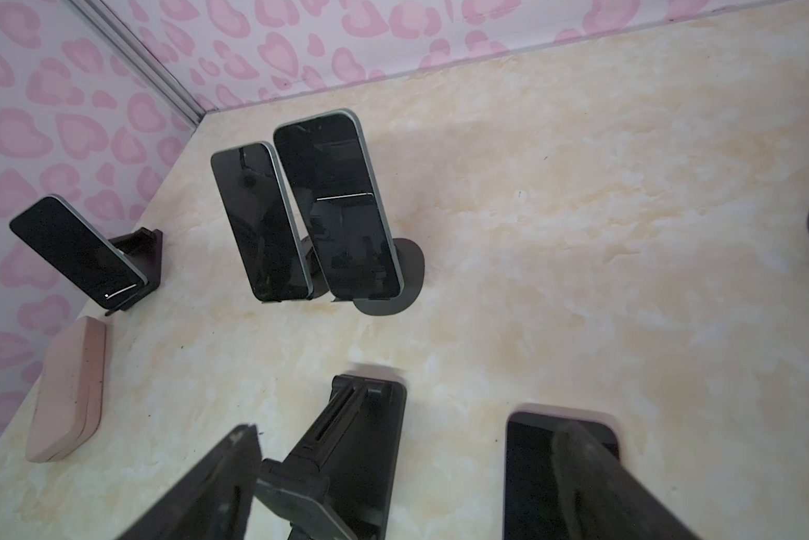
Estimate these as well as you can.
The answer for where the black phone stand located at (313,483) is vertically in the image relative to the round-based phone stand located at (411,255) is down.
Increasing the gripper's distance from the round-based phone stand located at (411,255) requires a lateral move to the left.
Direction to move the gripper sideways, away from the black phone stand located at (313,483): right.
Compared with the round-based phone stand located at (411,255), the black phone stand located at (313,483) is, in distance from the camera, closer.
